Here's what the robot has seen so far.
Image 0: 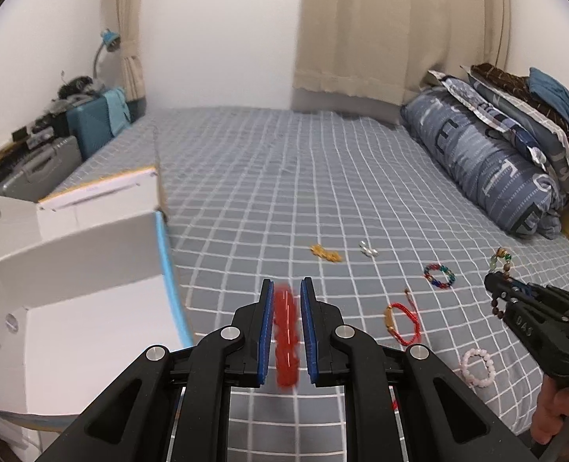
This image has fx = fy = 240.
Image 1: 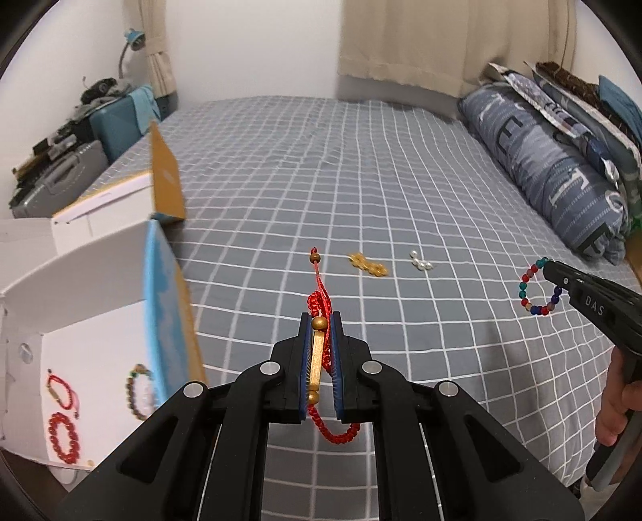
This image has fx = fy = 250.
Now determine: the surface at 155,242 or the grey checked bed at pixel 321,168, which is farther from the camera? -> The grey checked bed at pixel 321,168.
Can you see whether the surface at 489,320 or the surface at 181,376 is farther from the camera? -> The surface at 489,320.
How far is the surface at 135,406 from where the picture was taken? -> 18.3 cm.
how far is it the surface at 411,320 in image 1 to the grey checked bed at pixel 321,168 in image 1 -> 42.7 cm.
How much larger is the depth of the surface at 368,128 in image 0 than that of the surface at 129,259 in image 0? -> 72.1 cm.
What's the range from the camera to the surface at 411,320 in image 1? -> 28.0 cm.
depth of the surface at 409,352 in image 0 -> 6.2 cm.
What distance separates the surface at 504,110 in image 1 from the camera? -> 57.8 cm.
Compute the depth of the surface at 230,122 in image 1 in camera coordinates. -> 79.3 cm.
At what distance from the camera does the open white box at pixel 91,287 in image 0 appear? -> 28.4 cm.
